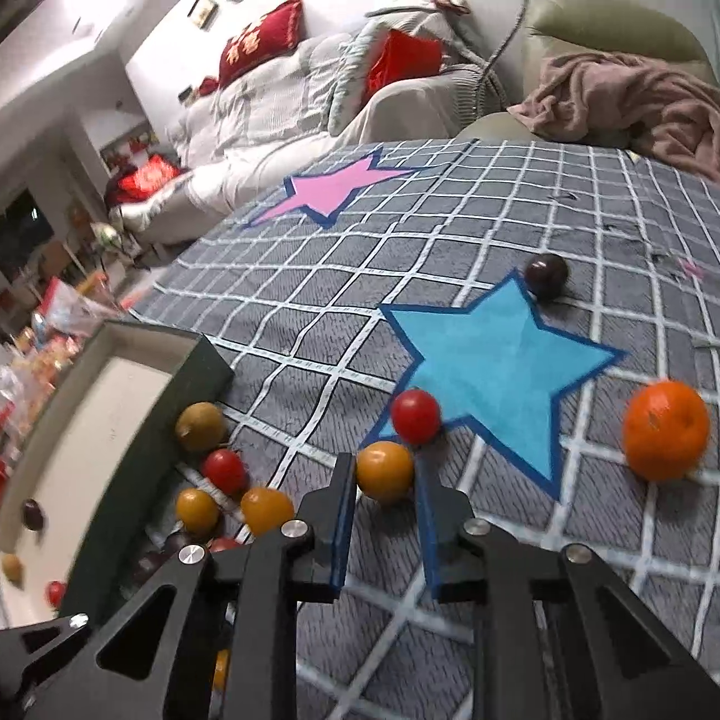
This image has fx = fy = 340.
The gripper is over the orange at x=666, y=426 and must go to the red tomato at x=414, y=409. Which way across the image should it move, left or right?
left
Suppose I rotate this shot 90° counterclockwise to make it portrait. Will the red tomato at x=414, y=409 sit lower or higher in the frame than the orange at x=666, y=426?
lower
Consider two claims. First: the red tomato at x=414, y=409 is farther from the lens than the orange at x=666, y=426. Second: the orange at x=666, y=426 is farther from the lens than the red tomato at x=414, y=409. Which one is wrong, the second claim or the first claim?
the second claim
If the camera's far clipping plane were pulled steadily inward, which of the orange at x=666, y=426 or the red tomato at x=414, y=409 would get clipped first?
the red tomato
